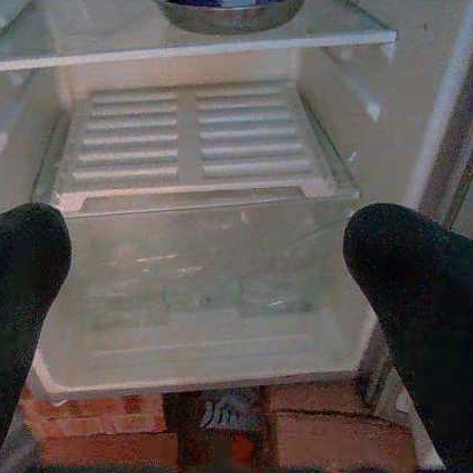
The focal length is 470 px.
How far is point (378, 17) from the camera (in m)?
0.408
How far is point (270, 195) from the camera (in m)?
0.505
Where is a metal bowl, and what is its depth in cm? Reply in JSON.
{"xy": [198, 19], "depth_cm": 40.9}
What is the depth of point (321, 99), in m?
0.555
